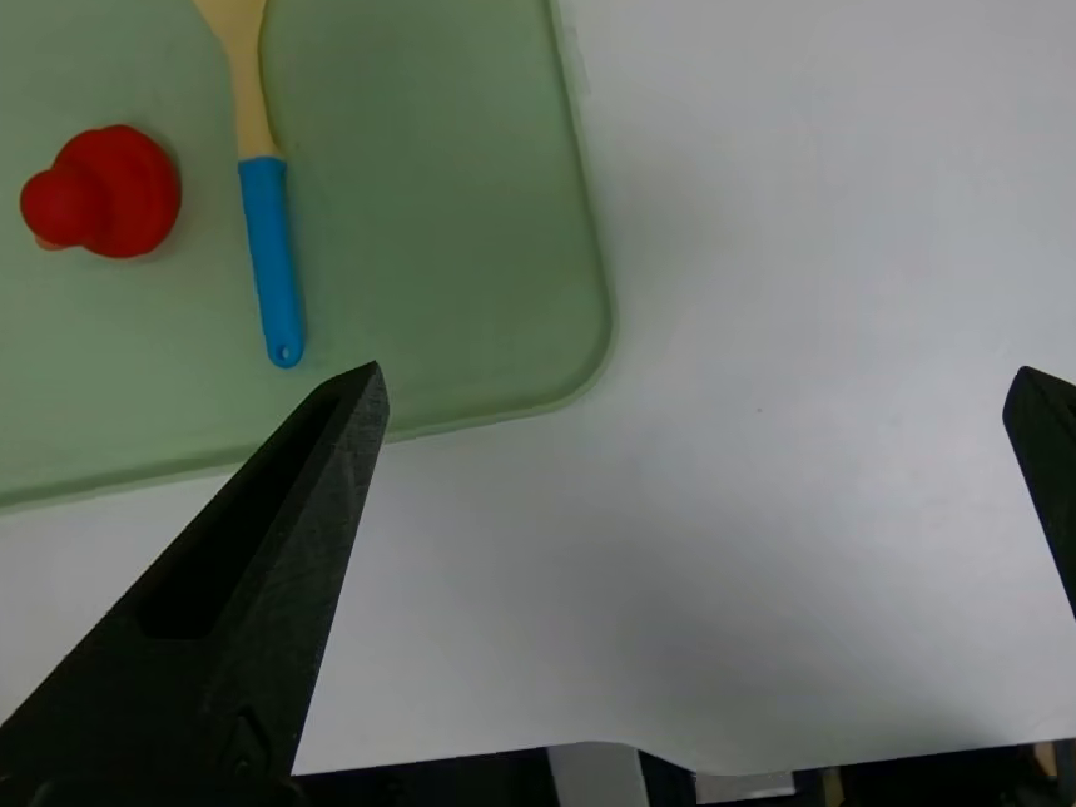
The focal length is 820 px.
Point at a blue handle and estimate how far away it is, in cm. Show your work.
Location: (262, 169)
Edges: (261, 156), (284, 367)
Size in the image = sqrt((284 - 261)^2 + (367 - 156)^2) = 212 px
True size ≈ 7.8 cm
Distance from the camera = focal length * true size / size in the image = 820 * 7.8 / 212 = 30.2 cm
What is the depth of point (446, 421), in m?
0.320
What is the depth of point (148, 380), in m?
0.333
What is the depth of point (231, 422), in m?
0.333
